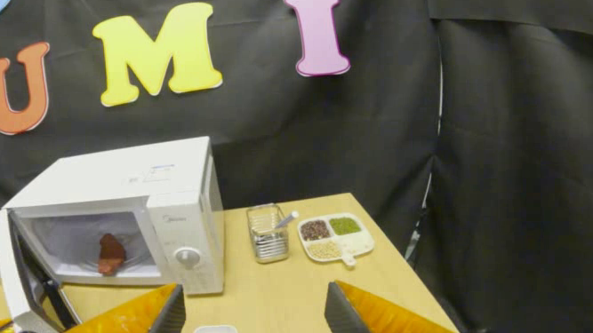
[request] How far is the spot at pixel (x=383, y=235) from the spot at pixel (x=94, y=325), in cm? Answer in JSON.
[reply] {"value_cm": 61.1}
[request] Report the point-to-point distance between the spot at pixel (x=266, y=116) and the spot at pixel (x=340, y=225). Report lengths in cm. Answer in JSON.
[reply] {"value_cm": 39.5}
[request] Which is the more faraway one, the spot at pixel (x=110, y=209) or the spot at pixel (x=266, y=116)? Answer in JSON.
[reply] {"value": "spot at pixel (x=266, y=116)"}
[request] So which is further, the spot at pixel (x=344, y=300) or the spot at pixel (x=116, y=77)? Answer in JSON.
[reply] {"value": "spot at pixel (x=116, y=77)"}
